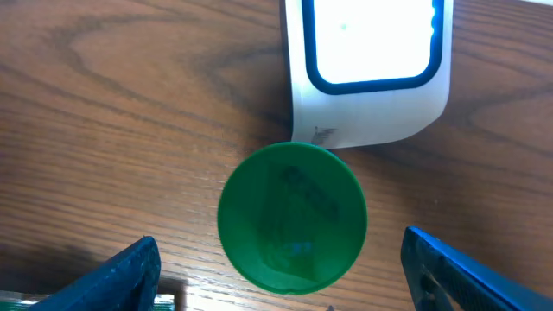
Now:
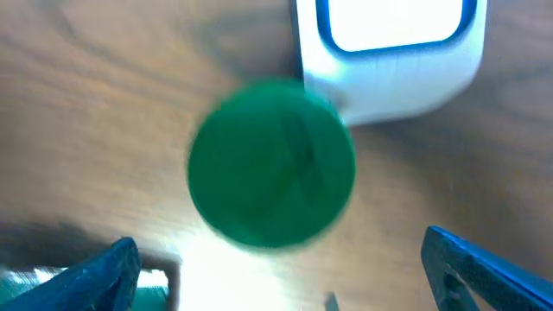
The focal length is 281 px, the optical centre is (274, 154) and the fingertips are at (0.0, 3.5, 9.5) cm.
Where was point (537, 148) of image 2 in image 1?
[509, 164]
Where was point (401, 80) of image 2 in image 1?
[381, 111]
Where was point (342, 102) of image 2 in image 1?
[329, 130]
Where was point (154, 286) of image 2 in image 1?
[160, 305]
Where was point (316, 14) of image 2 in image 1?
[304, 53]
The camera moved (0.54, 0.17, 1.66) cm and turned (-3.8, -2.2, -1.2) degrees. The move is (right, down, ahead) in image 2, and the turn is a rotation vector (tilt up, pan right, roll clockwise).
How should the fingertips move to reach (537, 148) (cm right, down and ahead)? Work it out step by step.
In image 1: (509, 164)
Lens distortion: small
With the camera's turn undone = (509, 164) rotated by (3.8, 2.2, 1.2) degrees = (528, 151)
Disparity in x = 528 − 537 = -9 px, too small to triangulate
Depth by eye ≈ 19.2 cm
Right of the camera ≈ 18.2 cm
Down from the camera ≈ -0.4 cm
From the fingertips = (right, down, depth) − fingertips = (18.2, -0.4, 19.2) − (0.0, 3.5, 9.5) = (18.2, -3.9, 9.7) cm
Is that point where the fingertips would close? no
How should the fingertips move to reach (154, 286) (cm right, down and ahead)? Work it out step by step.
In image 1: (160, 305)
Lens distortion: small
With the camera's turn undone = (160, 305) rotated by (3.8, 2.2, 1.2) degrees = (173, 278)
Disparity in x = 173 − 154 = 19 px
Pixels from centre = 173 − 274 = -101 px
Depth = (focal length × move right − pixels from centre × move ahead) ÷ disparity = (281 × 0.54 − (-101) × 1.66) ÷ 19 = (151.74 − (-167.66)) ÷ 19 = 319.4 ÷ 19 = 16.8 cm
Right of the camera = (x − centre x) × depth ÷ focal length = (154 − 274) × 16.8 ÷ 281 = -7.2 cm
Down from the camera = (y − centre y) × depth ÷ focal length = (286 − 154) × 16.8 ÷ 281 = 7.9 cm
From the fingertips = (right, down, depth) − fingertips = (-7.2, 7.9, 16.8) − (0.0, 3.5, 9.5) = (-7.2, 4.4, 7.3) cm
Is that point where the fingertips would close? no
